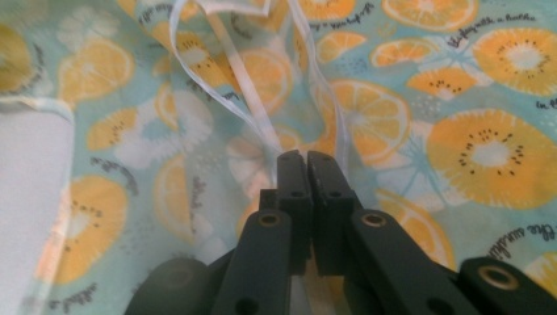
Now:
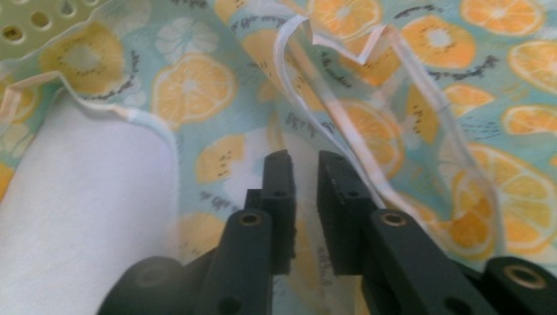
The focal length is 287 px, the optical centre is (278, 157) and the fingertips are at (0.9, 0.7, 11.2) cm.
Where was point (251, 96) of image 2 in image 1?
[146, 73]
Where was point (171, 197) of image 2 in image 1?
[66, 166]
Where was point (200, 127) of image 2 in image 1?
[94, 103]
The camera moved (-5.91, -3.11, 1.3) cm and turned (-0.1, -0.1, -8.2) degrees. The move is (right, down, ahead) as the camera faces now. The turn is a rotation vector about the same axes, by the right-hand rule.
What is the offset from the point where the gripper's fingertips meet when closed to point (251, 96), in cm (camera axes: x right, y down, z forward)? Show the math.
Match in image 1: (146, 73)
Lens distortion: small
Without the rotation = (146, 73) rotated by (0.1, 0.1, 8.2) degrees = (160, 55)
Disparity in x = 160 - 251 = -91 px
Pixels from centre = 160 - 278 = -118 px
Depth = (focal length × move right - pixels from centre × move ahead) / disparity = (287 × (-5.91) - (-118) × 1.3) / (-91) = (-1696.17 - (-153.4)) / (-91) = -1542.77 / (-91) = 17.0 cm
Right of the camera = (x - centre x) × depth / focal length = (251 - 278) × 17.0 / 287 = -1.6 cm
Down from the camera = (y - centre y) × depth / focal length = (96 - 157) × 17.0 / 287 = -3.6 cm
Offset = (right, down, depth) - fingertips = (-1.6, -3.6, 17.0) - (0.9, 0.7, 11.2) = (-2.5, -4.3, 5.8) cm
Between the fingers? no
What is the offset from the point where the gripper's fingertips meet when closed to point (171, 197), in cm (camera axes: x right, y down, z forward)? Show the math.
Match in image 1: (66, 166)
Lens distortion: small
Without the rotation = (66, 166) rotated by (0.1, 0.1, 8.2) degrees = (68, 135)
Disparity in x = 68 - 171 = -103 px
Pixels from centre = 68 - 278 = -210 px
Depth = (focal length × move right - pixels from centre × move ahead) / disparity = (287 × (-5.91) - (-210) × 1.3) / (-103) = (-1696.17 - (-273)) / (-103) = -1423.17 / (-103) = 13.8 cm
Right of the camera = (x - centre x) × depth / focal length = (171 - 278) × 13.8 / 287 = -5.1 cm
Down from the camera = (y - centre y) × depth / focal length = (197 - 157) × 13.8 / 287 = 1.9 cm
Offset = (right, down, depth) - fingertips = (-5.1, 1.9, 13.8) - (0.9, 0.7, 11.2) = (-6.0, 1.2, 2.6) cm
Between the fingers? no
